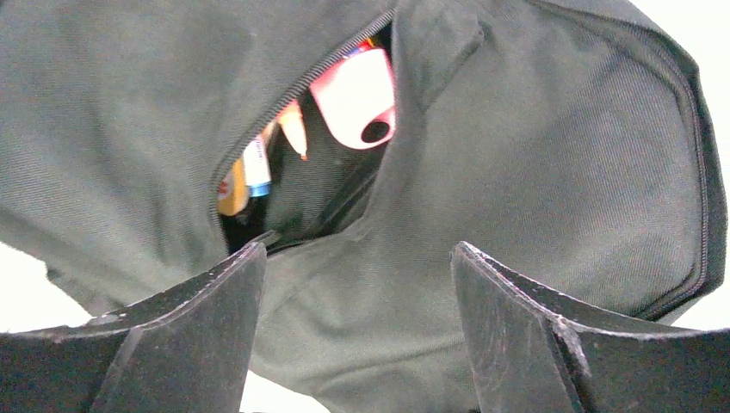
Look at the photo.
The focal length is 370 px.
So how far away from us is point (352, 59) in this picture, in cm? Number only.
17.1
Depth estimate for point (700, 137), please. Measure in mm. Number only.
178
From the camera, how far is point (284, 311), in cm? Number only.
22.4
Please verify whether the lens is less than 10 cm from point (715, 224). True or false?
False.
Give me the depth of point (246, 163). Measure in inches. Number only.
7.4
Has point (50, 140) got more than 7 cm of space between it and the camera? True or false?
True.
